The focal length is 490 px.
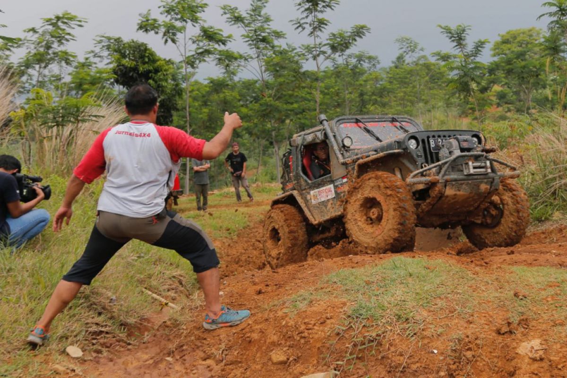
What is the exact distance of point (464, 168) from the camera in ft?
17.6

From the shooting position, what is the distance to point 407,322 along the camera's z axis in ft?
10.1

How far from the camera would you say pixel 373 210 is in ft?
18.7

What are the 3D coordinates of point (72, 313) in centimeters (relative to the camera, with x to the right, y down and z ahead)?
(-156, 92, 366)

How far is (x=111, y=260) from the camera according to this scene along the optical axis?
491 cm

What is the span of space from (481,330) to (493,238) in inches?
138

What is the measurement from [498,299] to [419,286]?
1.82 feet

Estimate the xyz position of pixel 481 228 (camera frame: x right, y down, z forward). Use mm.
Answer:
(2514, 508, 6285)

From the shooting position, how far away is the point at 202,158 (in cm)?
316

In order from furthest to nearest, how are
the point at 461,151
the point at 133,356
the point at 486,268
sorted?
the point at 461,151 > the point at 486,268 > the point at 133,356

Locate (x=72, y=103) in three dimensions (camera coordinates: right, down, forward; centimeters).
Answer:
(-295, -119, 691)

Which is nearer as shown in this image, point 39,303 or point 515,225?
point 39,303

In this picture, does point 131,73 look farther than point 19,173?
Yes

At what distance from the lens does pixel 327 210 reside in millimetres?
6648

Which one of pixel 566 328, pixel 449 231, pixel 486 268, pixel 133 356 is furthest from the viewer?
pixel 449 231

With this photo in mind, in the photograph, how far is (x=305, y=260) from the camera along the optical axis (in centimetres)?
727

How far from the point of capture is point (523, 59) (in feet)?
63.4

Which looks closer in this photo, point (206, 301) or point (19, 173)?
point (206, 301)

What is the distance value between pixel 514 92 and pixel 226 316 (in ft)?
96.4

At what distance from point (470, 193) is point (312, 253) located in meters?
2.57

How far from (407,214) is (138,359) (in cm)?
307

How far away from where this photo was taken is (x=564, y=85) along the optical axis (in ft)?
29.0

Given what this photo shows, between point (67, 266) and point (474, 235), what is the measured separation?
15.7 ft
